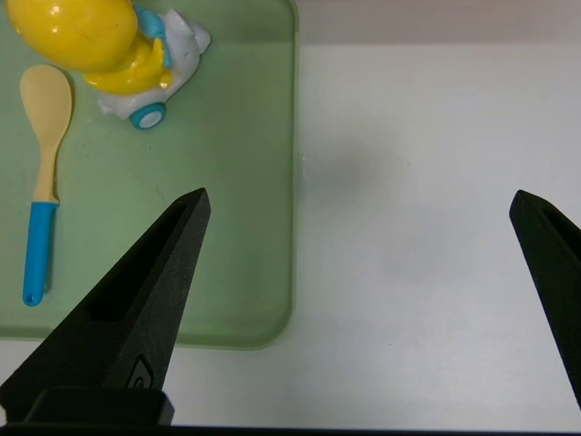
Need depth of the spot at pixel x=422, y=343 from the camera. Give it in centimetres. approx. 27.3 centimetres
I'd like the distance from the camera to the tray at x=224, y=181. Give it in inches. approx. 11.8 inches
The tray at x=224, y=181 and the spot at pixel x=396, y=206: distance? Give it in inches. approx. 5.1 inches
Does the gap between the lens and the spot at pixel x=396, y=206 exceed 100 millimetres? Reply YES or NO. YES
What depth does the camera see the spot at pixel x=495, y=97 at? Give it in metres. approx. 0.269 metres
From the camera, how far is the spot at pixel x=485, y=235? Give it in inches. approx. 10.5 inches
